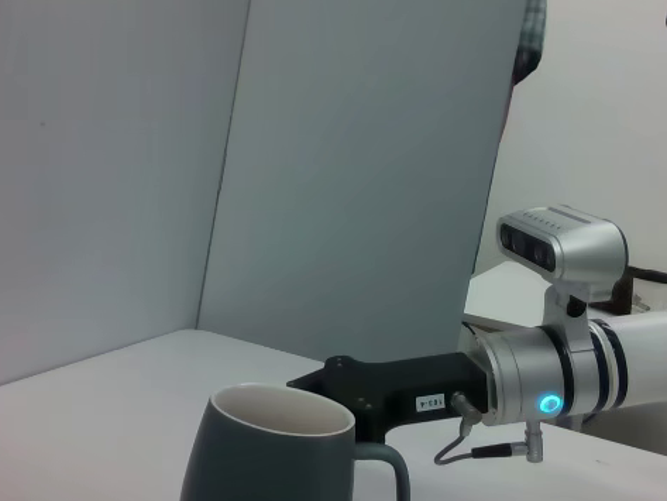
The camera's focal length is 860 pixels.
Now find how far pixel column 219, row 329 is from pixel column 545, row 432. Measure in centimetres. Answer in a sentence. The distance of pixel column 545, row 432 from pixel column 219, row 329 is about 38.1 centimetres.
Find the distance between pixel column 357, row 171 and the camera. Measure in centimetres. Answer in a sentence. Pixel column 357, row 171 sits 103.2 centimetres from the camera.
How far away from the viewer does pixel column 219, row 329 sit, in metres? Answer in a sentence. The camera sees pixel column 219, row 329 at a depth of 0.997 metres.
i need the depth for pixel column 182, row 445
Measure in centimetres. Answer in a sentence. Pixel column 182, row 445 lies at roughly 62.1 centimetres from the camera.
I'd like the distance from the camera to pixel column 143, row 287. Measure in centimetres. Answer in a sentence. The range from the camera to pixel column 143, row 287 is 84.3 centimetres.
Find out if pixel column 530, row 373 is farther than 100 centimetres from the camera no
